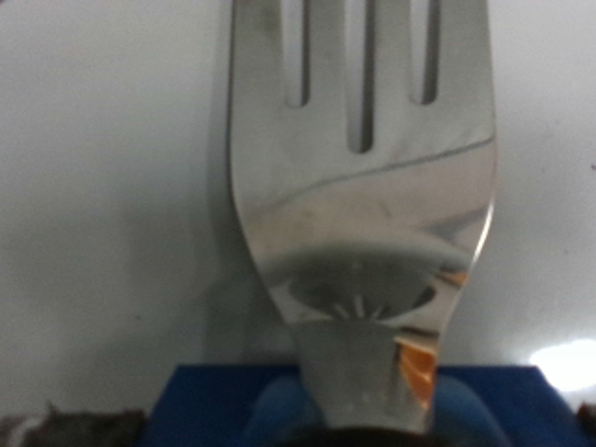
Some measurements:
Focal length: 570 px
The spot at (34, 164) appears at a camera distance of 10 cm.
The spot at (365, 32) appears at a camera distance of 10 cm.
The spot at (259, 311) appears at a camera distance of 9 cm.
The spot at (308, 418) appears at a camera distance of 6 cm.
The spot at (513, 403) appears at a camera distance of 7 cm.
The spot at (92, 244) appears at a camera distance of 9 cm.
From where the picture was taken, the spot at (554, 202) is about 9 cm away.
